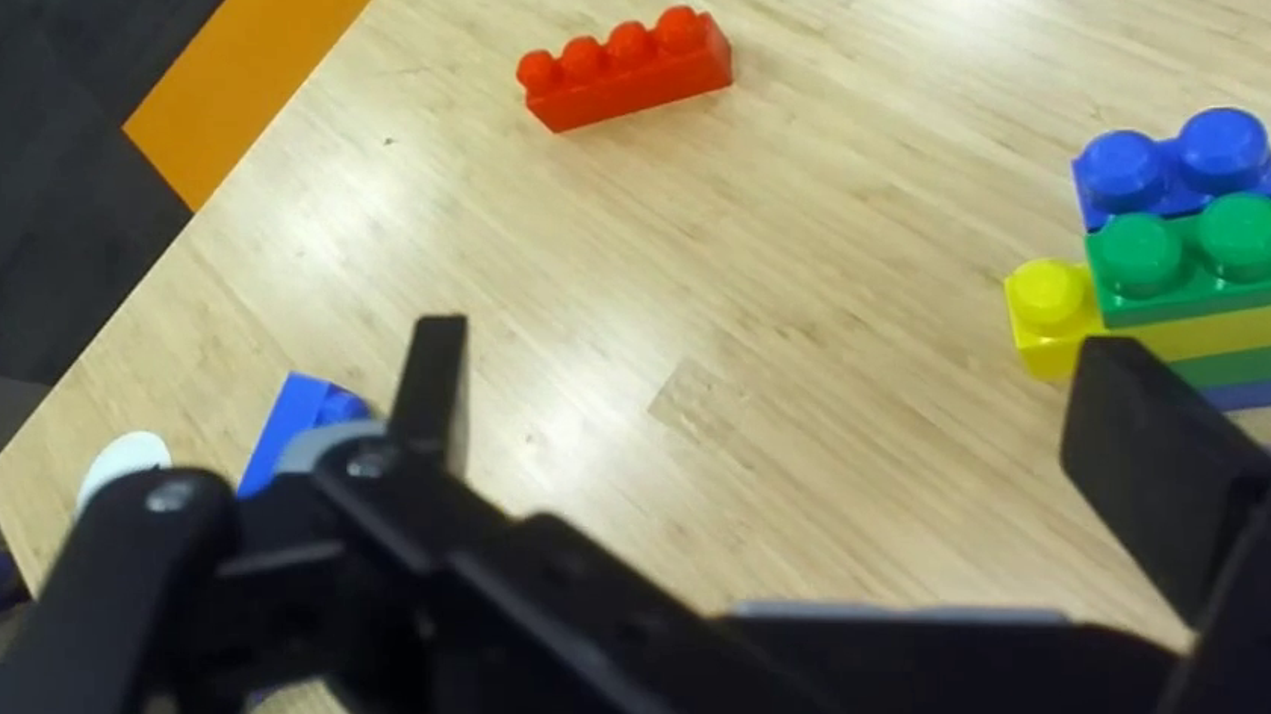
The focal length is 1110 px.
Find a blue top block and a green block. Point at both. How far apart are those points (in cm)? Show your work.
Blue top block: pixel (1138, 173), depth: about 39.0 cm
Green block: pixel (1205, 263), depth: about 38.0 cm
Offset in the image plane: about 3.6 cm
Depth offset = 39.0 - 38.0 = 1.0 cm
Total distance = sqrt(offset in the image plane^2 + depth offset^2) = sqrt(3.6^2 + 1.0^2) = 3.7 cm
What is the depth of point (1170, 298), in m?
0.38
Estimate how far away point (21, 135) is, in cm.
282.6
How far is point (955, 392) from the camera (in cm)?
55.2
